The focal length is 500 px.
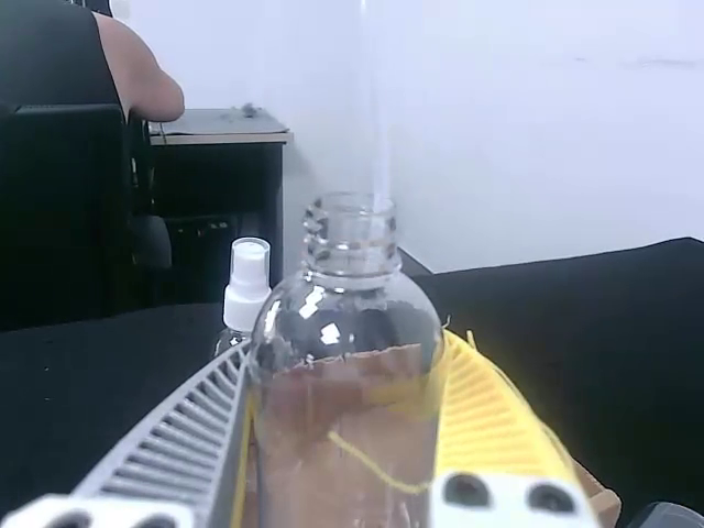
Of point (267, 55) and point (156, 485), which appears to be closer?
point (156, 485)

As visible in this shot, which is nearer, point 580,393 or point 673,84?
point 580,393

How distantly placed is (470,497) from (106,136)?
0.615m

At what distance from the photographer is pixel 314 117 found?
6.452 feet

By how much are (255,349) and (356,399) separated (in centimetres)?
2.5

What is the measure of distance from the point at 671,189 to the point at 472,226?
53.0 centimetres

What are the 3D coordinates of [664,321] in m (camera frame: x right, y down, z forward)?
(0.317, 0.062, 0.489)

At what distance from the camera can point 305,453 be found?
0.102 metres

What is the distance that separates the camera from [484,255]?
1.231m

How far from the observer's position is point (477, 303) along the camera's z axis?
0.506 meters

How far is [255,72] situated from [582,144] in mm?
1367

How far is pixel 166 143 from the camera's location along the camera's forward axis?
1.660 metres

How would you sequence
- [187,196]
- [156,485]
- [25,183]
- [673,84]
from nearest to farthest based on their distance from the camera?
[156,485], [25,183], [673,84], [187,196]

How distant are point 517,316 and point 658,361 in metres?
0.118

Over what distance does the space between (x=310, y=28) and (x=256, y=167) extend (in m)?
0.553

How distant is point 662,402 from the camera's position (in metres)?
0.374

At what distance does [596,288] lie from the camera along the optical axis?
1.810 ft

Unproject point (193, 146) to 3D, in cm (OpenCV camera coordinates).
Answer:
(-49.9, -37.9, 171.4)

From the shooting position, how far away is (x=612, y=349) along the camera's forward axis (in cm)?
43.8

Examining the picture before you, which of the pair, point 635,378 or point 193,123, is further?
point 193,123

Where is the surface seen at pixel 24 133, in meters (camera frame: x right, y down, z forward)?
(-0.337, -0.133, 0.538)

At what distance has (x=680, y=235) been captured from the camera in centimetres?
75.9

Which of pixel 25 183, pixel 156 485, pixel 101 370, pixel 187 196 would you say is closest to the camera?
pixel 156 485
